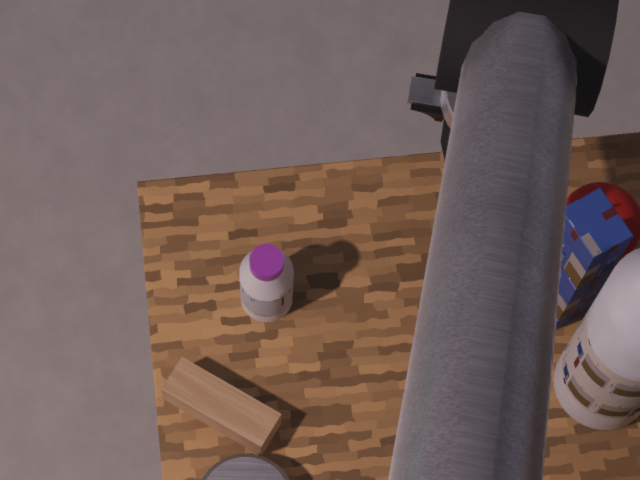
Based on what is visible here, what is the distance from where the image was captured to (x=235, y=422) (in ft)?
4.309

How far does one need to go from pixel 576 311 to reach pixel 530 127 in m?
0.504

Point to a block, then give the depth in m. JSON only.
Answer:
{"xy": [221, 406], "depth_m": 1.318}

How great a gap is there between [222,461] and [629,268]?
0.393 meters

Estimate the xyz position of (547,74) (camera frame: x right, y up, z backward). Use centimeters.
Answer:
(14.1, 10.3, -93.6)

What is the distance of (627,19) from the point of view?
2488 millimetres

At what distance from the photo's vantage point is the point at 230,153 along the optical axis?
237.5 centimetres

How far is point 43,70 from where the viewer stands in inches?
95.22

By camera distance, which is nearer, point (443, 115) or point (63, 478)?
point (443, 115)

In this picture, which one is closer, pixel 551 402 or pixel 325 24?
pixel 551 402

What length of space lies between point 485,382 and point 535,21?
31.1 centimetres

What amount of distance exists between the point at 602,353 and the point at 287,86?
4.243 ft

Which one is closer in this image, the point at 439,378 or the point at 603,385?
the point at 439,378

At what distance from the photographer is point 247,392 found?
4.456 feet

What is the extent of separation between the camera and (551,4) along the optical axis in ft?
3.205

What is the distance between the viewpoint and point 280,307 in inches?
53.37

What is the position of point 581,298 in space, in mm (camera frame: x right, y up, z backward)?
(230, -52, -1329)

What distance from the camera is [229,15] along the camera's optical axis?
246.7 centimetres
